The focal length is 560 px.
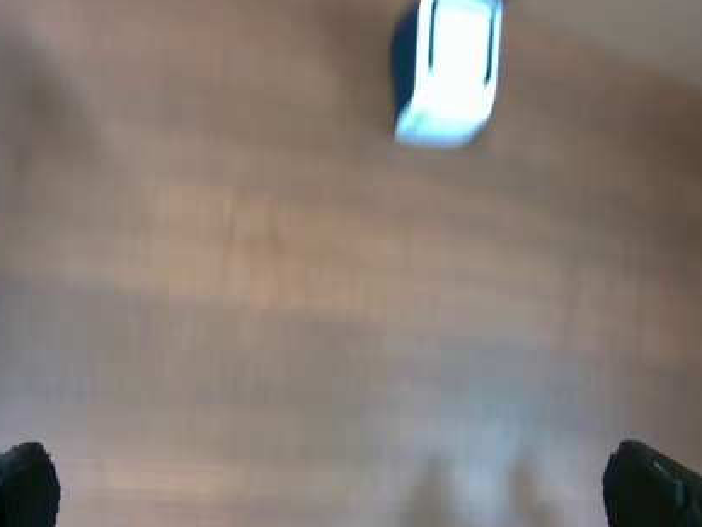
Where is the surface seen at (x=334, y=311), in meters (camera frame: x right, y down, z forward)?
(-0.015, 0.042, 0.483)

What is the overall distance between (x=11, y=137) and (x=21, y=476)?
15.94 inches

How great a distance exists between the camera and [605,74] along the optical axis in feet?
2.29

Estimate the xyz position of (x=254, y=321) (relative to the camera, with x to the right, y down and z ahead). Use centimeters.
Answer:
(-7.9, 4.8, 45.2)

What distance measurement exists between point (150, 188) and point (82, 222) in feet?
0.19

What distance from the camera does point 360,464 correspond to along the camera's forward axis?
463mm

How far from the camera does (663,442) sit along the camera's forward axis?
1.991 ft

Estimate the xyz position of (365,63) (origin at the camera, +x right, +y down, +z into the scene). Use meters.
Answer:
(0.014, -0.198, 0.555)

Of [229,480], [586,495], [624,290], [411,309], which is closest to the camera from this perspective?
[229,480]

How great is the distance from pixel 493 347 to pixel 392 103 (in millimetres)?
261

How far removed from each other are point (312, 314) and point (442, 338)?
0.13 meters

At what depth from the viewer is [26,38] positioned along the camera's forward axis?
0.43 m

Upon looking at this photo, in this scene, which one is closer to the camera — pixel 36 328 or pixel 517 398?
pixel 36 328

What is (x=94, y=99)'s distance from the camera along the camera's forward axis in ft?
1.44

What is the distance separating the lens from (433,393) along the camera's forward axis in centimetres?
50.5

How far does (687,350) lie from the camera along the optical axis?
2.144 ft

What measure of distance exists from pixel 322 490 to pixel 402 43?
410 millimetres

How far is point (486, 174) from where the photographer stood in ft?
1.92

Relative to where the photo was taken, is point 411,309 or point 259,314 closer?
point 259,314

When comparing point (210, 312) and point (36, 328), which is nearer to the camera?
point (36, 328)

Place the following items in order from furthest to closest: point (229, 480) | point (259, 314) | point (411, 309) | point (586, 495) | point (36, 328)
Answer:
1. point (586, 495)
2. point (411, 309)
3. point (259, 314)
4. point (229, 480)
5. point (36, 328)

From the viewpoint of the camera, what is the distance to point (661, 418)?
2.012 feet

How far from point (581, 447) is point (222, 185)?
435mm
